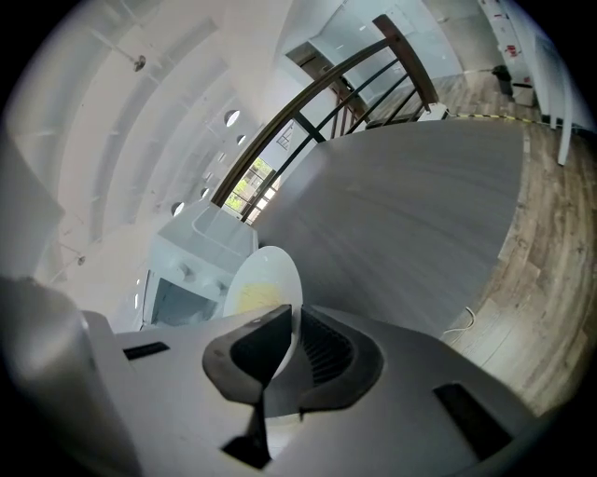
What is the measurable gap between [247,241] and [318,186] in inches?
11.07

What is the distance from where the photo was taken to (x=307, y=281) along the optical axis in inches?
9.55

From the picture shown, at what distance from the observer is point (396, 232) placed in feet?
0.541

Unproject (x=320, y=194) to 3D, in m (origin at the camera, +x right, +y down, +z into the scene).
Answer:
(0.065, -0.121, 0.375)

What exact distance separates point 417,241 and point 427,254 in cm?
2.1

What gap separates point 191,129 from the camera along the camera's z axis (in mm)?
3217

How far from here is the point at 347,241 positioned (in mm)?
224

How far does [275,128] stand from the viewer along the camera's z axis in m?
0.713

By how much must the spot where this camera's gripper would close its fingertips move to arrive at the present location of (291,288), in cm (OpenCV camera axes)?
(0.2, -0.6, 2.2)

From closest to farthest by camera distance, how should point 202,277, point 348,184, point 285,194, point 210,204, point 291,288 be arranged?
1. point 291,288
2. point 202,277
3. point 348,184
4. point 210,204
5. point 285,194

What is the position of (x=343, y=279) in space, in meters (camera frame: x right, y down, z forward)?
(0.067, 0.058, 0.193)

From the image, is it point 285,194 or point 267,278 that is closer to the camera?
point 267,278

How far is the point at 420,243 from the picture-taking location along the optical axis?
135 millimetres

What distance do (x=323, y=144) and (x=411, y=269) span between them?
2.314 feet

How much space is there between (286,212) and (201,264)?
321mm

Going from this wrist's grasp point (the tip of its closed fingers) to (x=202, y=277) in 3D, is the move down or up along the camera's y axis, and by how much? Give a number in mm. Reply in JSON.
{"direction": "down", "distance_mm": 27}

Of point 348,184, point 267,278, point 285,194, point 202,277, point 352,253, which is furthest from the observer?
point 285,194

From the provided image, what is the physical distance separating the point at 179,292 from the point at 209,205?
45.1 cm

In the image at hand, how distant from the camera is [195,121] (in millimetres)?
3099

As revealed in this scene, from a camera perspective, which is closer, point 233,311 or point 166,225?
point 233,311

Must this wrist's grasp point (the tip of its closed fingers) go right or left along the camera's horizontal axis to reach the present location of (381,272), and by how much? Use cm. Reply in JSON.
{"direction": "right", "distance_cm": 11.1}

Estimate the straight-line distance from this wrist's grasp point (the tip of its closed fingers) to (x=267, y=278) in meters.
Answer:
0.054

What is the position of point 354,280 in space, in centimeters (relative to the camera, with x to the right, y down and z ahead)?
(7.9, 5.7, 17.8)

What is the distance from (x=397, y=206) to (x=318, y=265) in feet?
0.522

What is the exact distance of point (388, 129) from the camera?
0.919ft

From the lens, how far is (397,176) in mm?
200
